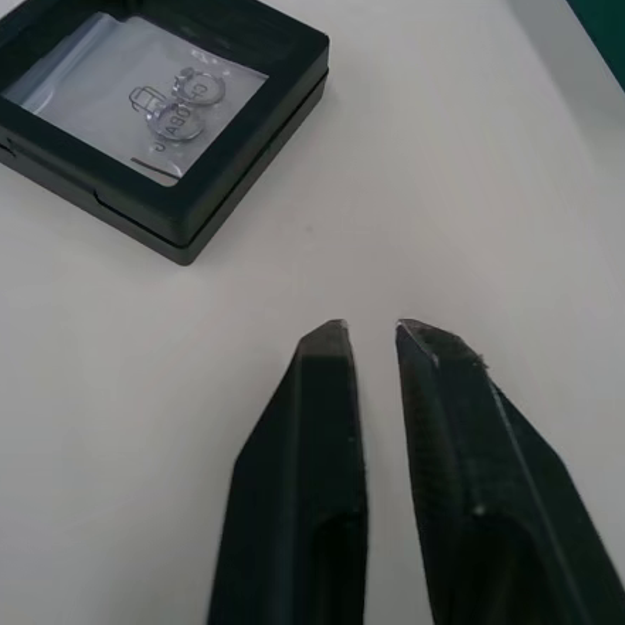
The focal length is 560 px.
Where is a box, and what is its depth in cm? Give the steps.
Pixel: (64, 89)
Edges: (11, 12), (270, 160)
Size in pixels = sqrt((270 - 11)^2 + (160 - 12)^2) = 298 px
Real size ≈ 7.5 cm
Depth = focal length * real size / size in pixels = 560 * 7.5 / 298 = 14.1 cm
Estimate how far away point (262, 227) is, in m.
0.151
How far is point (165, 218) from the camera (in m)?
0.124
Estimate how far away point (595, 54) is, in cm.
19.7
